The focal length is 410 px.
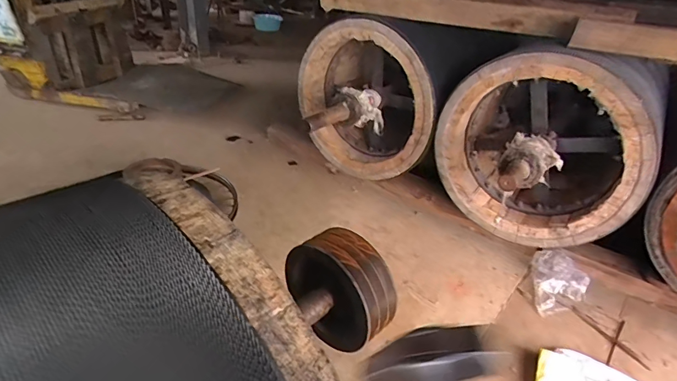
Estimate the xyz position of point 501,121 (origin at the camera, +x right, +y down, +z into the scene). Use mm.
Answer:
(613, -260, 1546)

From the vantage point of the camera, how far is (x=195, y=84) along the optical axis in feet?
7.384

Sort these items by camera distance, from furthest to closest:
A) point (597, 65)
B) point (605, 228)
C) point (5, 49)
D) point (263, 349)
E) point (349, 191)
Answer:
point (5, 49) > point (349, 191) > point (605, 228) > point (597, 65) > point (263, 349)

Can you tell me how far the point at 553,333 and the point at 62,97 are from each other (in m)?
2.349

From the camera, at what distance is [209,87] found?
87.87 inches

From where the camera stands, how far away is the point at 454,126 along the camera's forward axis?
132.7cm

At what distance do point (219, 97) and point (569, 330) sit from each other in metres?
1.846

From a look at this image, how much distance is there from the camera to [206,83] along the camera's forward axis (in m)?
2.254

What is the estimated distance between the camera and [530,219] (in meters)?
1.348

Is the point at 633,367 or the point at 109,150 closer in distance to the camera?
the point at 633,367

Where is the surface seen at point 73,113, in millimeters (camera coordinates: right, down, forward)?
(-1297, -378, 2007)

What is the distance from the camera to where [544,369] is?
1.014 meters

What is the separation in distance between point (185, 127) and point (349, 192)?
924mm

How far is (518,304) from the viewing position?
122.3 cm

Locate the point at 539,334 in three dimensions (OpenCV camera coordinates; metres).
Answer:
(0.560, 0.401, 1.142)

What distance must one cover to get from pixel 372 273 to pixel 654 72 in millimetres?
953

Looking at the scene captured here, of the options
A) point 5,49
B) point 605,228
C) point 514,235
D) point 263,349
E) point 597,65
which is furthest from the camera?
point 5,49

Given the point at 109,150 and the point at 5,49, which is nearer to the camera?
the point at 109,150

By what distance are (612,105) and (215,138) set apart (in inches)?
62.62

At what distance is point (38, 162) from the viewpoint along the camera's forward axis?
5.777 ft

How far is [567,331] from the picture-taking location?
45.71 inches

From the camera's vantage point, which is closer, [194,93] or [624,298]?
[624,298]

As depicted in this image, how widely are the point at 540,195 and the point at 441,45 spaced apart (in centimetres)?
60.1
